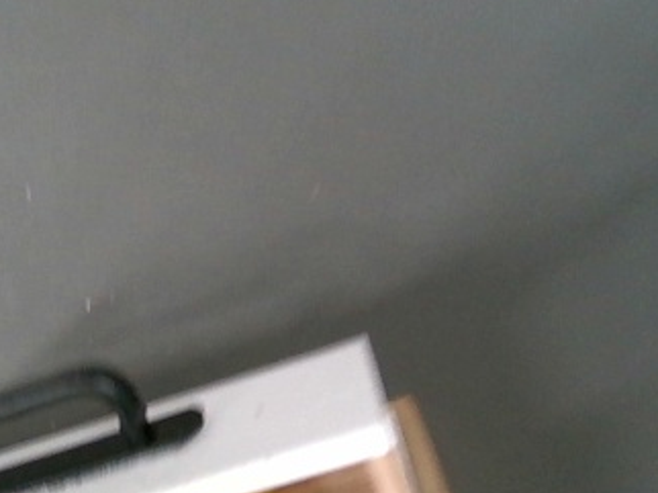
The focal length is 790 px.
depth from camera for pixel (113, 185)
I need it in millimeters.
Around 400 mm
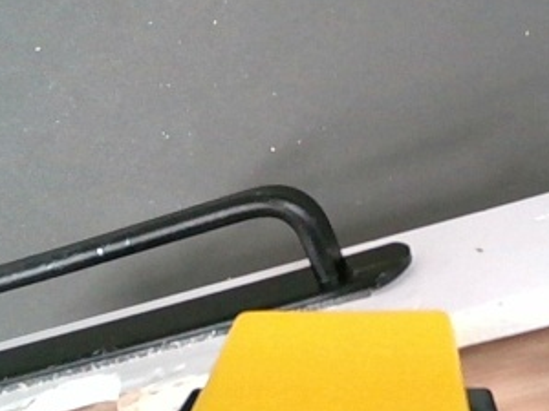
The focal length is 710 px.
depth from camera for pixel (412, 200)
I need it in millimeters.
Around 347 mm
